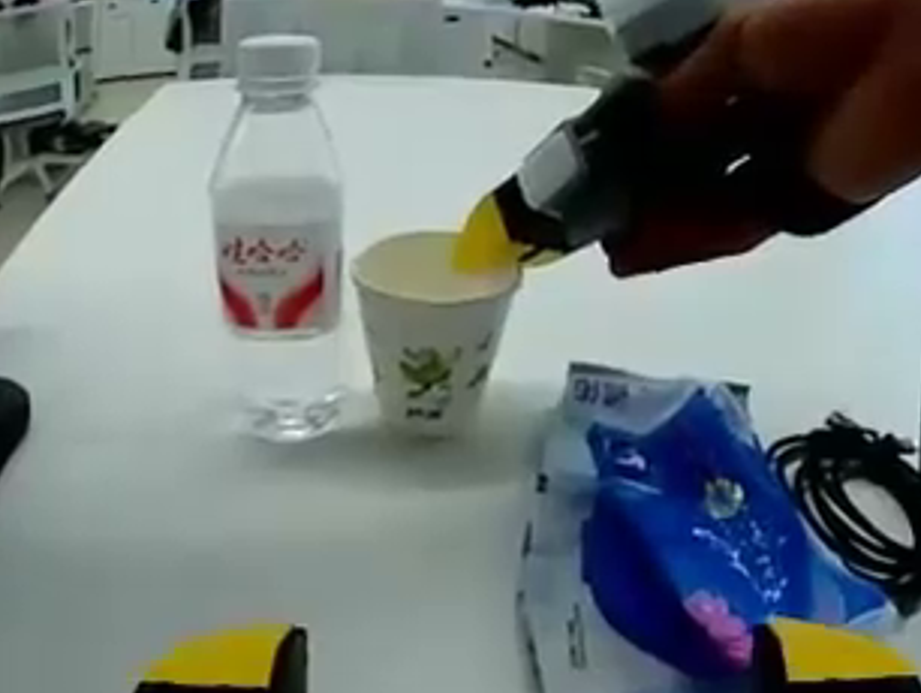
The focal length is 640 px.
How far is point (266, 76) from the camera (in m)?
0.197
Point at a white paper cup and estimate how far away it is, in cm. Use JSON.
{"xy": [434, 320], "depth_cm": 25.8}
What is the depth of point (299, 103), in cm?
20.9
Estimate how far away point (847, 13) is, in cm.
15.2
